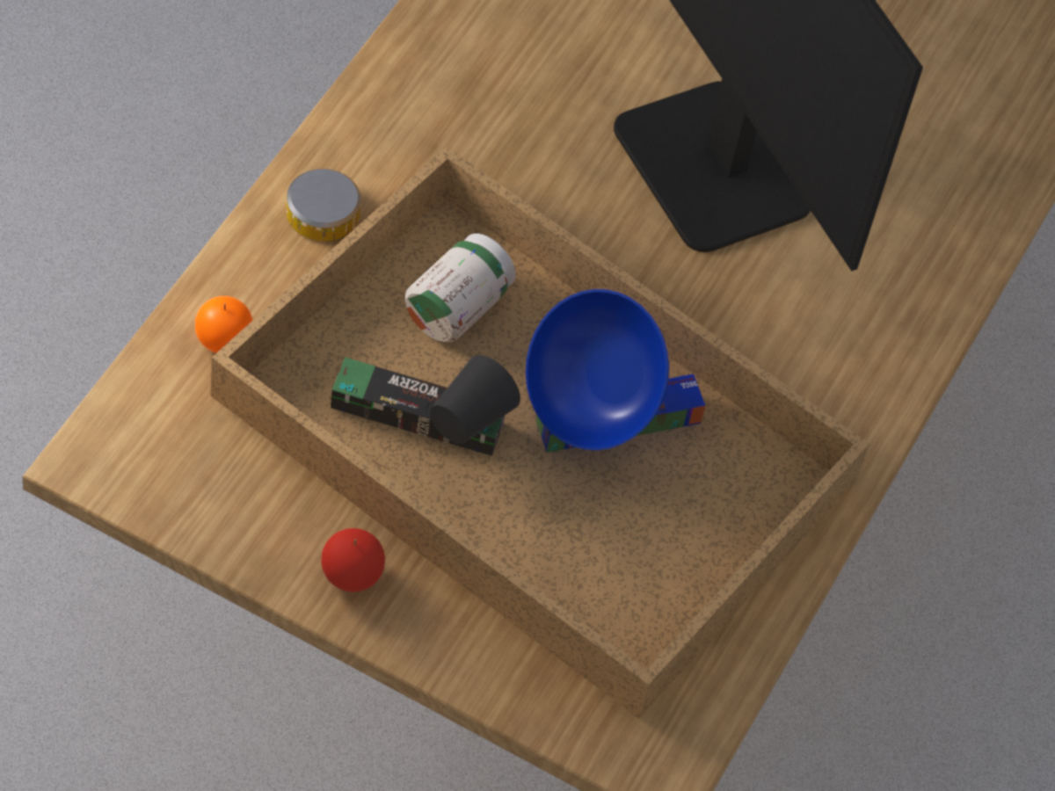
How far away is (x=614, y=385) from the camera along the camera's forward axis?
10.992 ft

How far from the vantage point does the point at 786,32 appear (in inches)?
130.88

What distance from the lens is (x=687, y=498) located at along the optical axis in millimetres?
3362

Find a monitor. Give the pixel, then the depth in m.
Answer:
[803,107], 3.349 m

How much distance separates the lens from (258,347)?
3373 mm

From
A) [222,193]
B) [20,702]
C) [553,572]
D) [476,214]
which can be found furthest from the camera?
[222,193]

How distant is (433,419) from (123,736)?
2.776ft

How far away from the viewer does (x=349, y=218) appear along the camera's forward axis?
11.455 ft

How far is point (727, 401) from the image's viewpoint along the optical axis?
344.0 cm

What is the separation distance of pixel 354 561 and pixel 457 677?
6.40 inches

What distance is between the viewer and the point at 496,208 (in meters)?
3.502

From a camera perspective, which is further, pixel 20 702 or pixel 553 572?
pixel 20 702

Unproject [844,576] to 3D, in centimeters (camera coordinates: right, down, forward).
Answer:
(43.1, 24.6, 416.4)

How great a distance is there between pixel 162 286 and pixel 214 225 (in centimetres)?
13.2

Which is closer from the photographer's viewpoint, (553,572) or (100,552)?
(553,572)

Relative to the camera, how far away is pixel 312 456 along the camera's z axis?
3308mm

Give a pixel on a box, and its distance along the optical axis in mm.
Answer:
(398,402), 3348 mm

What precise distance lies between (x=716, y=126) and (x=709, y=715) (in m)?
0.753

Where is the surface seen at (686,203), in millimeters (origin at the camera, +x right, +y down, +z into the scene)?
(186, -225, 3582)
